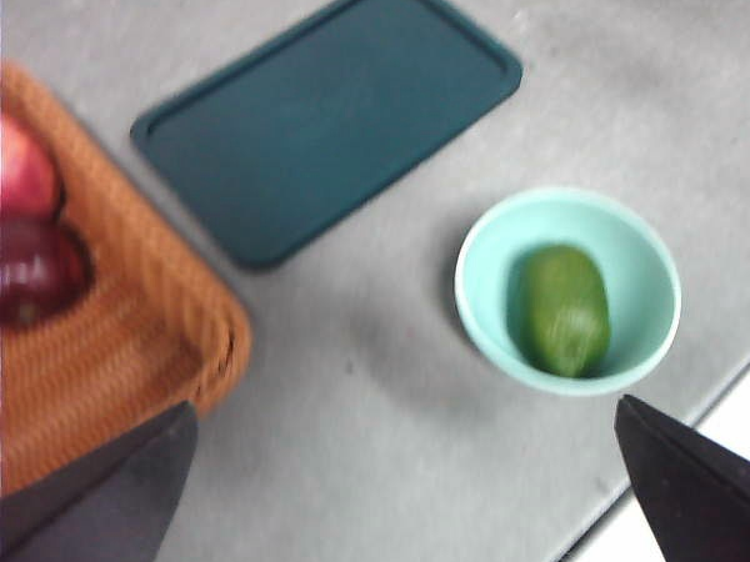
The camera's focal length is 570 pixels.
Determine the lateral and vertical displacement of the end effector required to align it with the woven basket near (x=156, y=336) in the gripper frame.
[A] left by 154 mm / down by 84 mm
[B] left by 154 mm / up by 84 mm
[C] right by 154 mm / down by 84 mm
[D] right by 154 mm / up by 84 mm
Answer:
[A] left by 154 mm / down by 84 mm
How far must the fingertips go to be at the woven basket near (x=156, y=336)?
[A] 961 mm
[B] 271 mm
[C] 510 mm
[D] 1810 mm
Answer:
[B] 271 mm
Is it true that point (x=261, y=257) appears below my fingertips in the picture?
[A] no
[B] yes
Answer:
[A] no
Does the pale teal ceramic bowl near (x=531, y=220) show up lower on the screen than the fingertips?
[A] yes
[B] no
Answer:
[B] no
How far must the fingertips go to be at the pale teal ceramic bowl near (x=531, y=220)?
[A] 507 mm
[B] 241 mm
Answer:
[B] 241 mm
